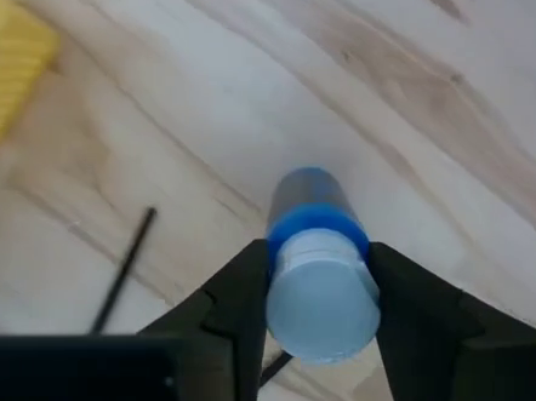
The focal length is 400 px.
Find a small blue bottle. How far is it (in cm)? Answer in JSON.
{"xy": [323, 315], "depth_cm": 8.8}
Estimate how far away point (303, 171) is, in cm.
18.6
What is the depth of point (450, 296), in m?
0.071
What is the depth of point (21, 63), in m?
0.164
